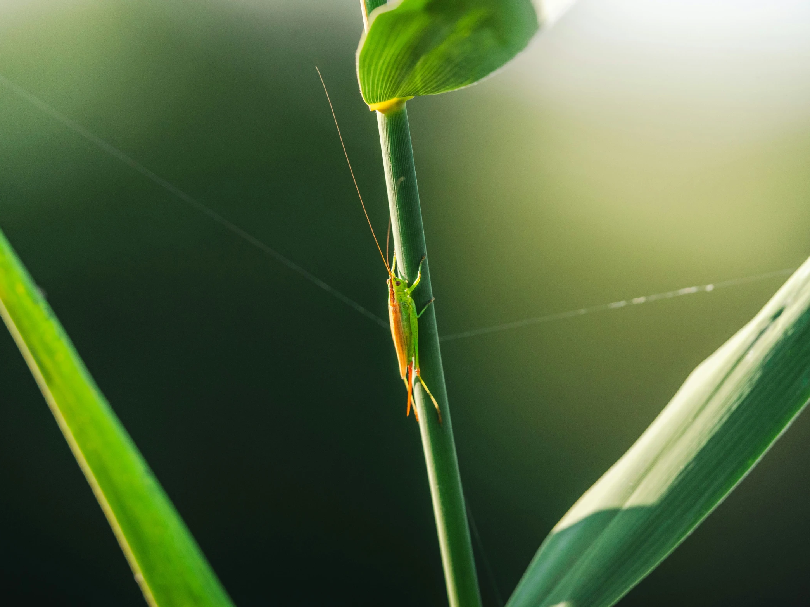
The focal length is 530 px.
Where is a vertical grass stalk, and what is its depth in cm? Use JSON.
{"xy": [429, 360], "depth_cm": 7.7}
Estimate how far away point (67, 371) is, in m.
0.07
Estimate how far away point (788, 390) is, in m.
0.07
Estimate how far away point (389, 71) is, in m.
0.07
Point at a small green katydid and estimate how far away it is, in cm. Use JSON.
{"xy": [398, 305], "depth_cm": 9.6}
